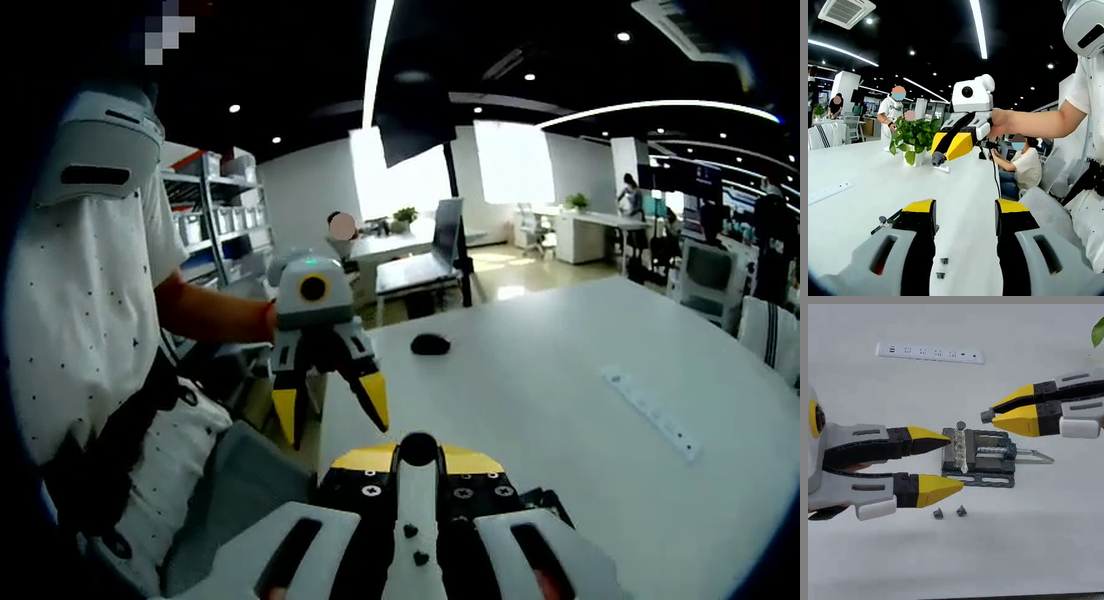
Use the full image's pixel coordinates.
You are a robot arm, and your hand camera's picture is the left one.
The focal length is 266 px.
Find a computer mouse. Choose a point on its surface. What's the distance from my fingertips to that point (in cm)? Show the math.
Where the fingertips would meet: at (420, 441), depth ≈ 12.5 cm
Computer mouse: at (429, 344), depth ≈ 63.9 cm
Forward = object depth − fingertip depth = 63.9 − 12.5 = 51.4 cm
Right of the fingertips ≈ 3.7 cm
Down from the fingertips ≈ -0.3 cm
Distance = √(forward² + right² + down²) = √(51.4² + 3.7² + (-0.3)²) = 51.5 cm
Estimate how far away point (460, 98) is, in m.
2.997
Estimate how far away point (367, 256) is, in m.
2.141
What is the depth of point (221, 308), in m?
0.336
